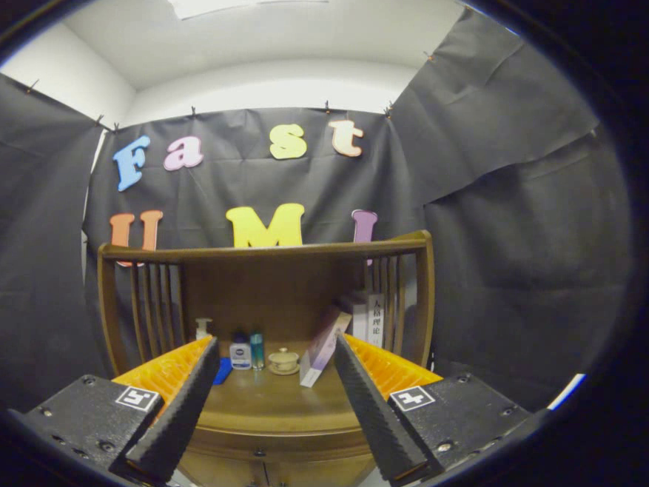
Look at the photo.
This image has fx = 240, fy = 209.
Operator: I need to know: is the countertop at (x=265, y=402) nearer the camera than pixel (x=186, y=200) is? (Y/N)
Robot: Y
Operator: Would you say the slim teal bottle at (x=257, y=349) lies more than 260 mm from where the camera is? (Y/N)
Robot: Y
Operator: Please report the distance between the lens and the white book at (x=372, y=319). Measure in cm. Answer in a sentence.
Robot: From the viewpoint of this photo, the white book at (x=372, y=319) is 48.1 cm away.
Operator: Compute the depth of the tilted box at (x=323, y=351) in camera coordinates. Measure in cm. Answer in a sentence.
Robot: Relative to the camera, the tilted box at (x=323, y=351) sits at a depth of 47.9 cm.
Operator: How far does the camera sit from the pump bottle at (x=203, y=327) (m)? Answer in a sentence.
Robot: The z-distance from the camera to the pump bottle at (x=203, y=327) is 0.522 m.
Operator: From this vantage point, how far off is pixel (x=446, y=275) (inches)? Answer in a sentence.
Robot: Seen from the camera, pixel (x=446, y=275) lies at a depth of 35.1 in.
